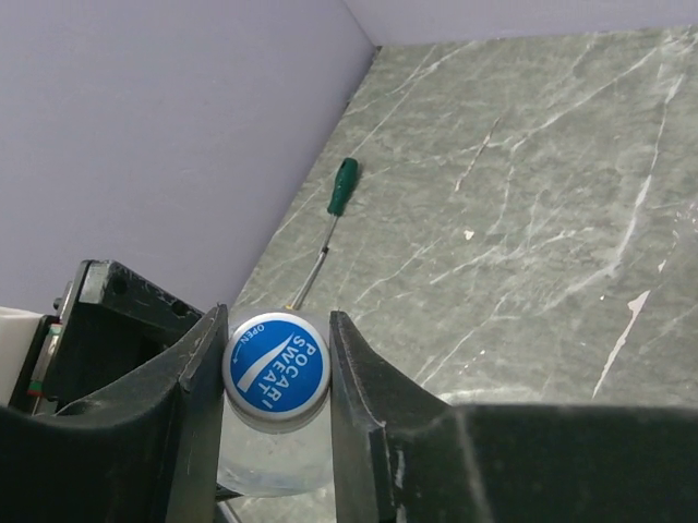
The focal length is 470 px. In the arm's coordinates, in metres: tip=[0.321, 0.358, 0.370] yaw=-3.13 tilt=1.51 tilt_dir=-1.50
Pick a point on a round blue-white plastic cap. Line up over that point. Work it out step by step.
Round blue-white plastic cap: at (275, 359)
Going straight down, the gripper lands at: (599, 478)
Error right in the picture ~ 0.014 m (measured parallel to the ground, though from here the point appears left of the landing spot)
Error up in the picture ~ -0.023 m (measured parallel to the ground, though from here the point appears above the landing spot)
Picture right, in the arm's axes = (cos(yaw), sin(yaw)) = (cos(-3.13), sin(-3.13)) = (-1.000, -0.012)
Picture up, in the arm's axes = (-sin(yaw), cos(yaw)) = (0.012, -1.000)
Move = error right * picture right + error up * picture up = 0.014 * (-1.000, -0.012) + (-0.023) * (0.012, -1.000) = (-0.014, 0.023) m
Target = tip + move = (0.321, 0.358) + (-0.014, 0.023) = (0.307, 0.381) m
Distance to move = sqrt((-0.014)**2 + 0.023**2) = 0.027 m
Lined up to begin with (within 0.02 m)? 0.027 >= 0.02, so no
